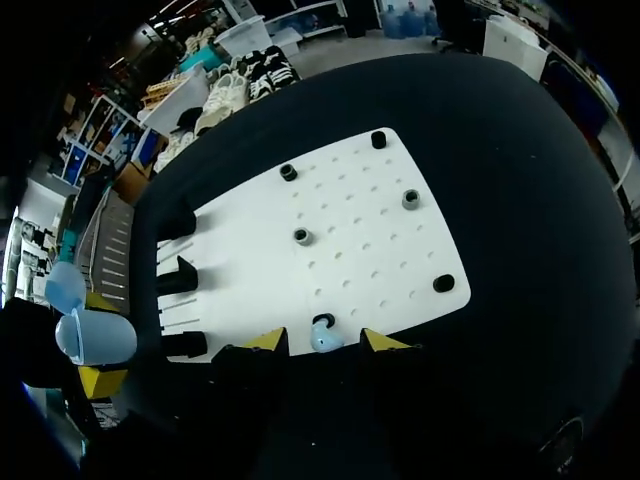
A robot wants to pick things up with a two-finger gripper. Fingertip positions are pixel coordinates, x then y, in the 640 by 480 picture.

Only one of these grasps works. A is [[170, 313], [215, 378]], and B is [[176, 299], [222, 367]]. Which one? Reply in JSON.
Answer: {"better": "A", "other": "blocked"}

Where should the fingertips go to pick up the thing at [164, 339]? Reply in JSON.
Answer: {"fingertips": [[185, 321], [194, 366]]}

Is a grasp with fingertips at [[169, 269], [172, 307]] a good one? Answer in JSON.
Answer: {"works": true}

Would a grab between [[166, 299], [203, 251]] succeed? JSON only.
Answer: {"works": true}

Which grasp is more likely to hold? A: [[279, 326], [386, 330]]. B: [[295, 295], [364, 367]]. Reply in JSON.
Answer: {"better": "B", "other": "blocked"}

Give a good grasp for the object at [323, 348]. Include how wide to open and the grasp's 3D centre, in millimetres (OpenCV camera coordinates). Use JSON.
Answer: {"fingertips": [[302, 302], [358, 358]], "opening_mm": 51, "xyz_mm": [3, 50, 126]}

